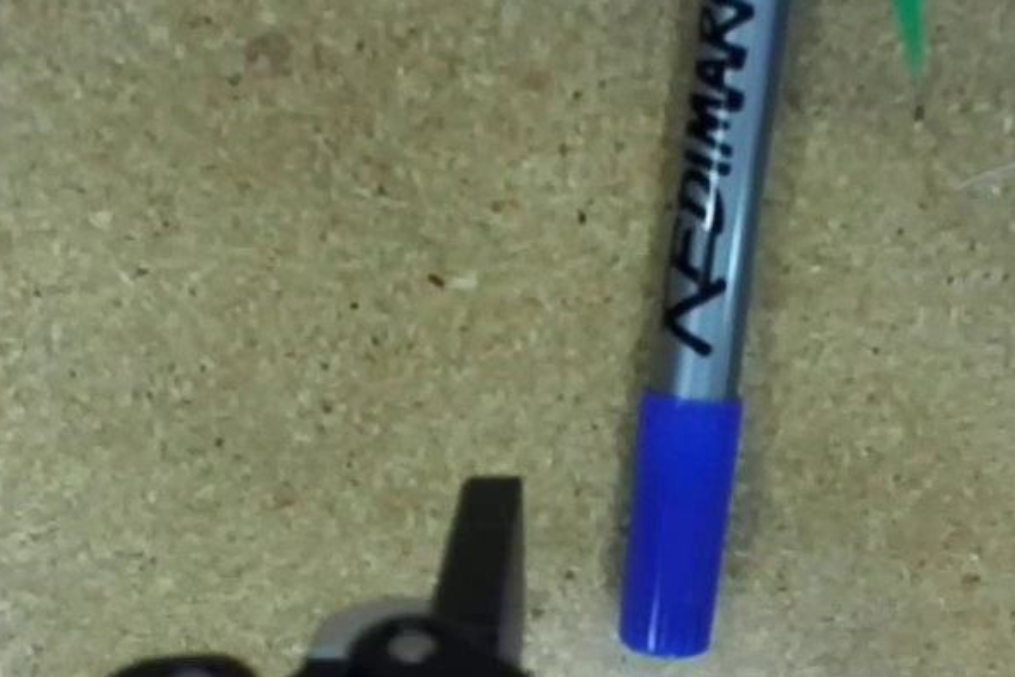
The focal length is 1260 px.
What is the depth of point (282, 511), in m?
0.232
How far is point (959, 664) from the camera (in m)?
0.246
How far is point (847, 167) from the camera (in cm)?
22.7
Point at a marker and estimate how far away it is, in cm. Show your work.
Location: (686, 411)
Opposite edges: (675, 194), (758, 205)
Span in pixels = sqrt((758 - 675)^2 + (205 - 194)^2) = 84 px
Actual span ≈ 1.4 cm
Depth = focal length * actual span / span in pixels = 1260 * 1.4 / 84 = 21.0 cm
